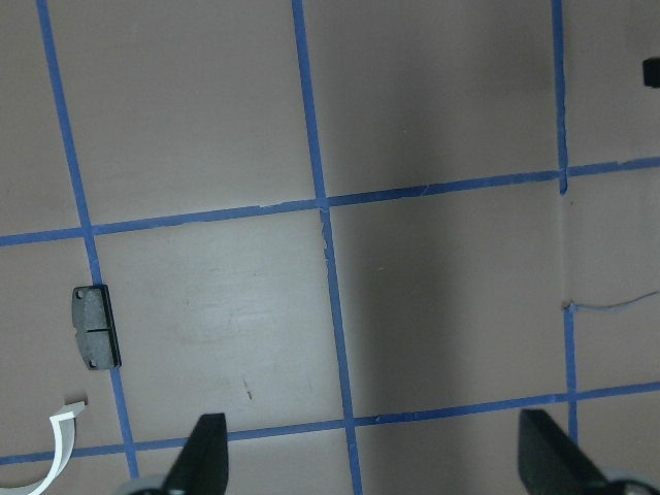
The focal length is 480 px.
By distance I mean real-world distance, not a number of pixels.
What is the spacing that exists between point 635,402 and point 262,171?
1.537ft

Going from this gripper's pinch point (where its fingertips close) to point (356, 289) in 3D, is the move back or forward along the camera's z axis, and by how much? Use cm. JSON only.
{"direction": "forward", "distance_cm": 33.4}

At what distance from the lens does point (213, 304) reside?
1.626 ft

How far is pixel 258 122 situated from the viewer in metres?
0.466

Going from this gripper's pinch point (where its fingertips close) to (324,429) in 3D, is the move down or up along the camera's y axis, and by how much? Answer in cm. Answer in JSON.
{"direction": "down", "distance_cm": 13.8}

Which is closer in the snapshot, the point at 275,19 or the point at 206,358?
the point at 275,19

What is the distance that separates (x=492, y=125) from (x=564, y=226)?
12.7 centimetres

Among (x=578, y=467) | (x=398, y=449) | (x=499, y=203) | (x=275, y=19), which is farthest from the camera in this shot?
(x=398, y=449)

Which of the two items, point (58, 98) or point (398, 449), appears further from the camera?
point (398, 449)

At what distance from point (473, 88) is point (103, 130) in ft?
1.188

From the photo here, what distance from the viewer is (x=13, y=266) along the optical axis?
48.8 cm

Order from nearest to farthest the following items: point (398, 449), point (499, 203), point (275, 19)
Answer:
point (275, 19), point (499, 203), point (398, 449)

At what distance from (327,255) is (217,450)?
35.9 cm

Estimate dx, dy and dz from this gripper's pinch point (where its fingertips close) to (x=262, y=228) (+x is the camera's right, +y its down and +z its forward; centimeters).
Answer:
(-8.3, -7.9, 32.3)

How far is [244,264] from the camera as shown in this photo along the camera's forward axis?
489mm

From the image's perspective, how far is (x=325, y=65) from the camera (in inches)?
18.05

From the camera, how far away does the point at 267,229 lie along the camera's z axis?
1.586ft

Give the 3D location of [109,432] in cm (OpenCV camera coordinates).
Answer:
(-24.2, 19.9, 51.8)

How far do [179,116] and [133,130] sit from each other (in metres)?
0.048

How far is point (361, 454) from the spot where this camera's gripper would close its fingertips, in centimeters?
40.1

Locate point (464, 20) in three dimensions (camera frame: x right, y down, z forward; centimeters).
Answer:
(12.5, -21.7, 45.3)

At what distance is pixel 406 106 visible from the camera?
0.465m

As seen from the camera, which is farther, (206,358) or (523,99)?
(206,358)

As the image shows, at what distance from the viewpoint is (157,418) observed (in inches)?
20.29

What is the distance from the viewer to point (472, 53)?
1.501 ft

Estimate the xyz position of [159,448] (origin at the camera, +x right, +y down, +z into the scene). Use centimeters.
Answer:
(-18.9, 21.7, 52.2)

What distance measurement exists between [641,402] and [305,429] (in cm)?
36.6
